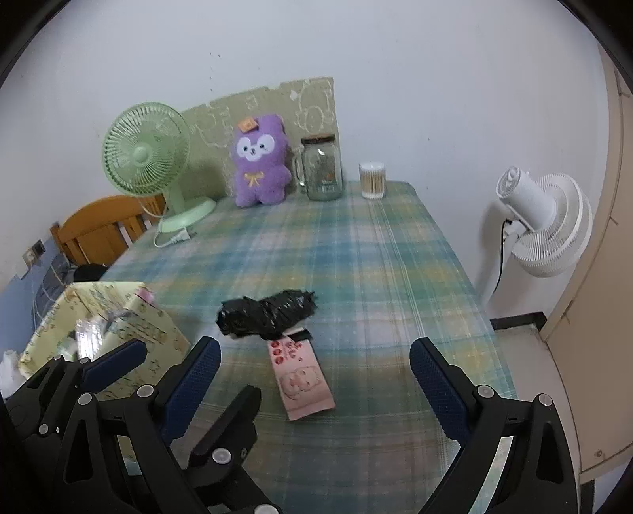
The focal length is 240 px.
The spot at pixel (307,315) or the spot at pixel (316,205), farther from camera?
the spot at pixel (316,205)

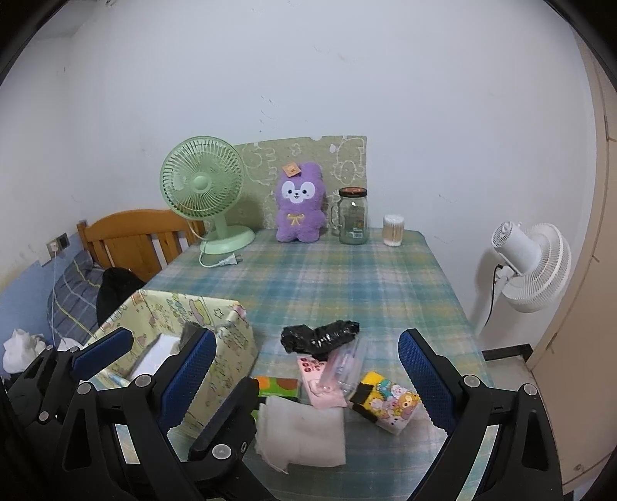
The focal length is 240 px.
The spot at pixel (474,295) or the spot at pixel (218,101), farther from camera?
the spot at pixel (474,295)

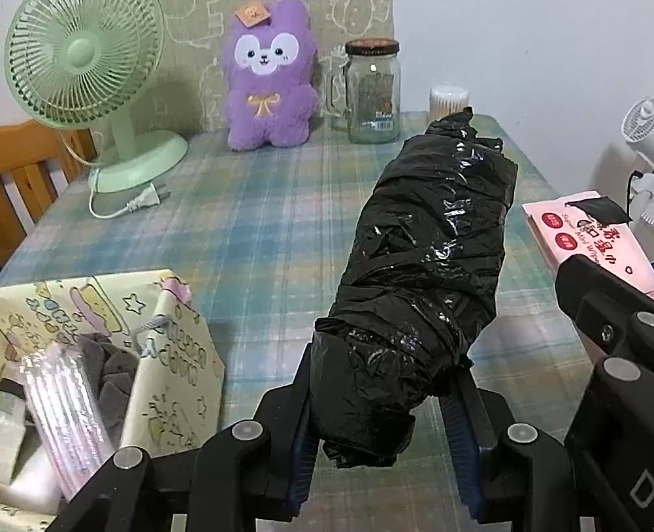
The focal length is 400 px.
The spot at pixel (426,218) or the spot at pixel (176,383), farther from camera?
the spot at pixel (176,383)

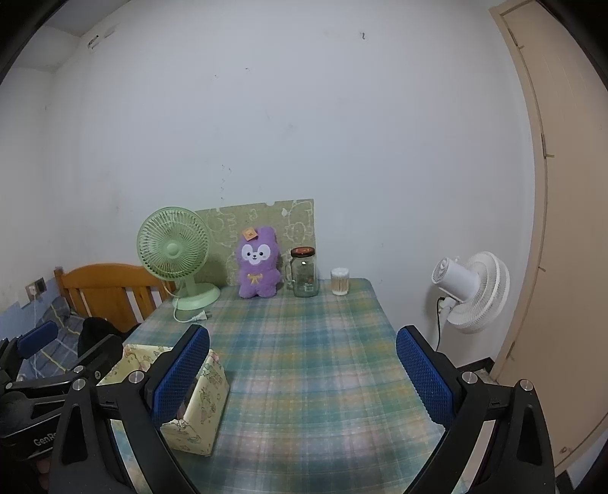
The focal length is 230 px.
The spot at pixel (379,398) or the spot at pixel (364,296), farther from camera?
the spot at pixel (364,296)

